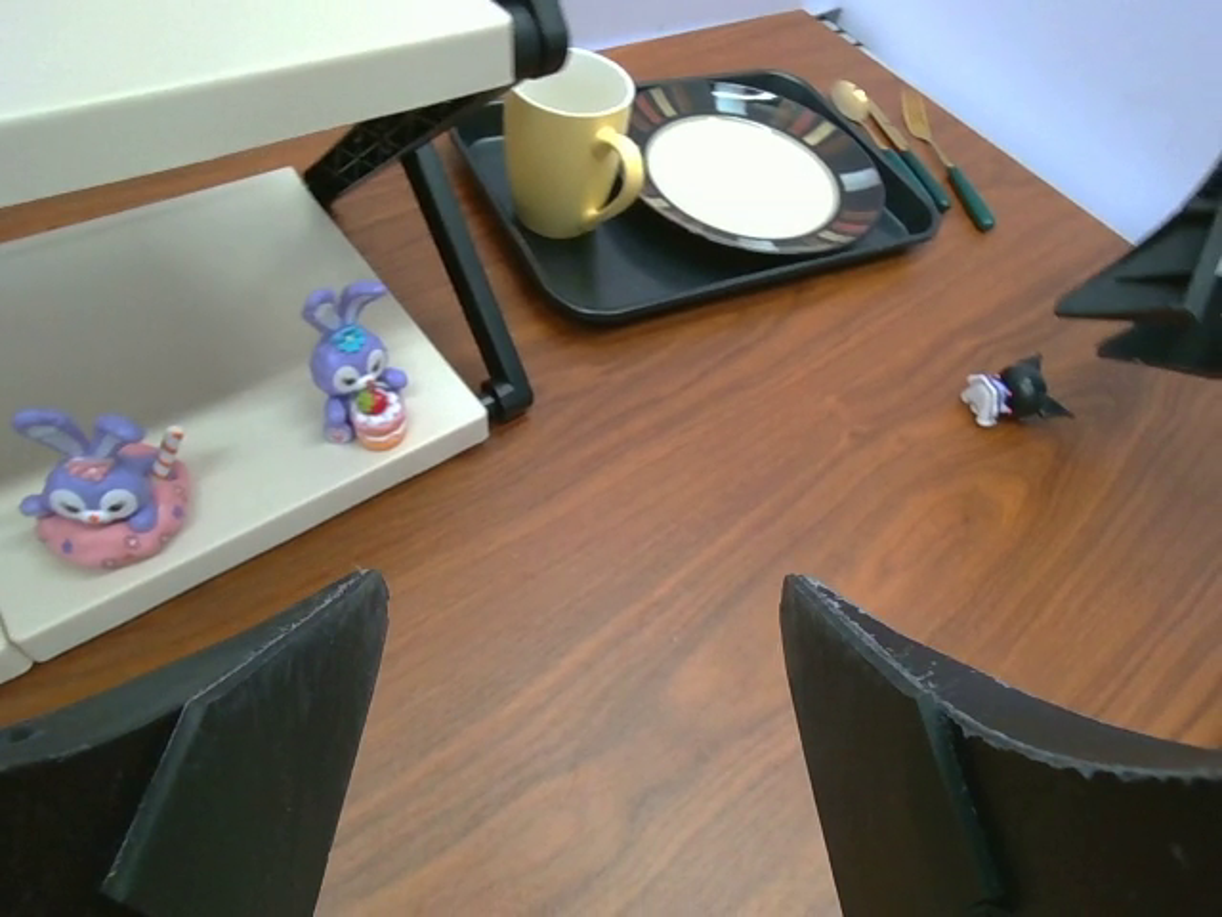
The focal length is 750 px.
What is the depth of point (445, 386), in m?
0.407
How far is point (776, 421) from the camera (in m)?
0.470
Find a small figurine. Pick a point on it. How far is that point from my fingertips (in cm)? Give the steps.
Where the fingertips would meet: pixel (582, 587), depth ≈ 14.8 cm
Small figurine: pixel (1016, 392), depth ≈ 48.1 cm
Forward = object depth - fingertip depth = 48.1 - 14.8 = 33.3 cm
Right of the fingertips ≈ 26.4 cm
Down from the fingertips ≈ -7.1 cm
Straight-line distance = √(forward² + right² + down²) = √(33.3² + 26.4² + (-7.1)²) = 43.1 cm
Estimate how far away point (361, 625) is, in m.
0.131
